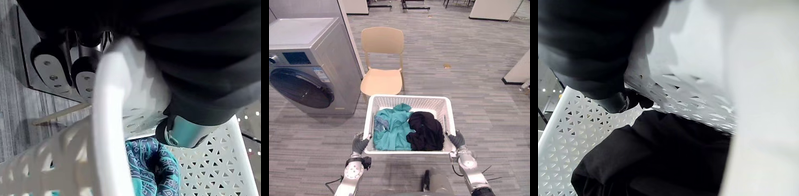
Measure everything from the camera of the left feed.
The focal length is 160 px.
The point at (110,128) — depth? Report lengths in cm. Return JSON.
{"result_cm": 4.9}
What's the straight distance from the point at (5,99) over to the point at (15,94)? Report lengths in cm. Return JSON.
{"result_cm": 5.2}
how far apart the point at (30,186) and the point at (205,174)
Report lengths in cm. Return JSON.
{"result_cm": 21.8}
In this image, which is closer: the point at (205,174) or the point at (5,99)? Return JSON.
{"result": "point at (205,174)"}
Looking at this photo, what's the depth of the point at (22,161)? Report lengths in cm. Return JSON.
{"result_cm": 8.9}
Distance of the point at (160,45) from the lens? Report lengths in cm. Return JSON.
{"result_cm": 6.1}
Does the camera see the point at (30,186) at a greater distance than the point at (15,94)? Return JSON.
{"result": false}
